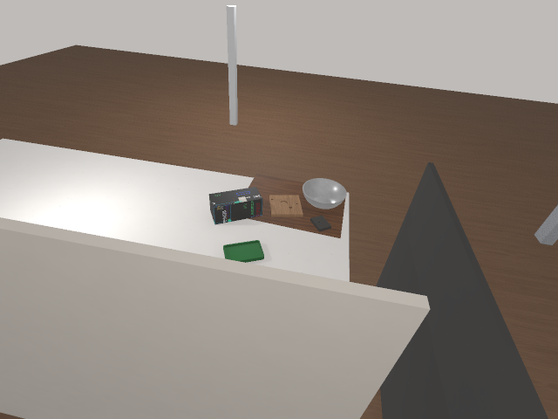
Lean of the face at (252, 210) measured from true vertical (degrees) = 0
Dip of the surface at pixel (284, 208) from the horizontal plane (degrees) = 2
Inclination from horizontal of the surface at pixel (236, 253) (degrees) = 0
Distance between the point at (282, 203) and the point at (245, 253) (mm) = 295
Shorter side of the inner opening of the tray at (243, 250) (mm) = 71
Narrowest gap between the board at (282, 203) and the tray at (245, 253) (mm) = 145
